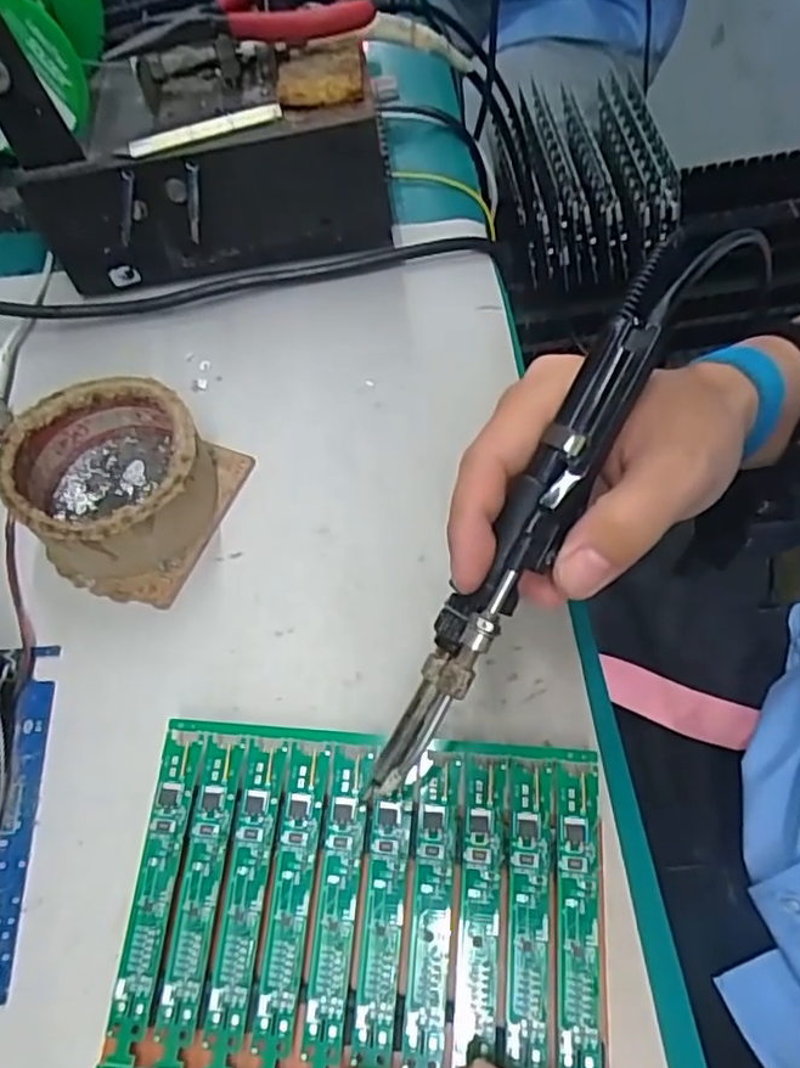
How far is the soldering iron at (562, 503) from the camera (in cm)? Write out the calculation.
Edge pixels: (768, 241), (366, 795)
Actual span across the line of sight ≈ 22.9 cm
Span in the image = √((768 - 366)² + (795 - 241)²) = 684 px
Focal length ≈ 710 px
Distance = focal length × actual span / span in the image = 710 × 22.9 / 684 = 23.8 cm
